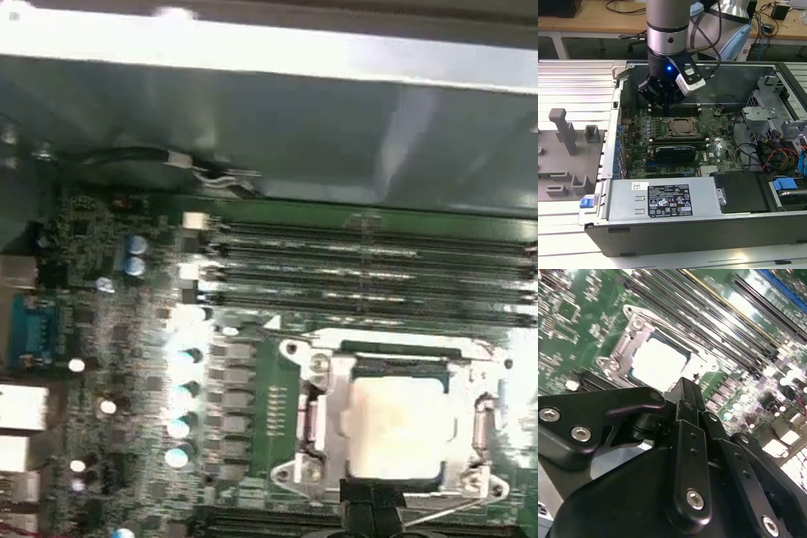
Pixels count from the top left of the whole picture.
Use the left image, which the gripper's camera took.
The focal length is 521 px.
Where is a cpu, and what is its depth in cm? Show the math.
Location: (395, 425)
Edges: (394, 482), (399, 359)
Apparent size = sqrt((399 - 394)^2 + (482 - 359)^2) = 123 px
True size ≈ 5.2 cm
Distance = focal length * true size / apparent size = 521 * 5.2 / 123 = 22.0 cm
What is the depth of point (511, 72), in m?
0.076
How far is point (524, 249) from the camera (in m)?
0.225
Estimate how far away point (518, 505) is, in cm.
23.0
